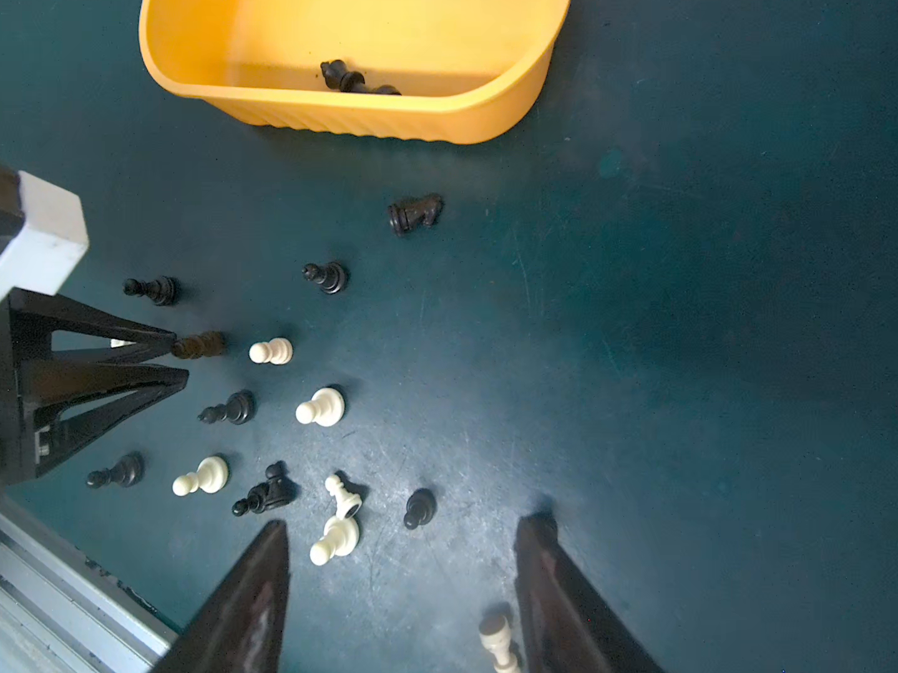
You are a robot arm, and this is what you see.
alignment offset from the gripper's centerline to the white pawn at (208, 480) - left: 120 millimeters / down: 131 millimeters
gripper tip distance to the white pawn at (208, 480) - 225 millimeters
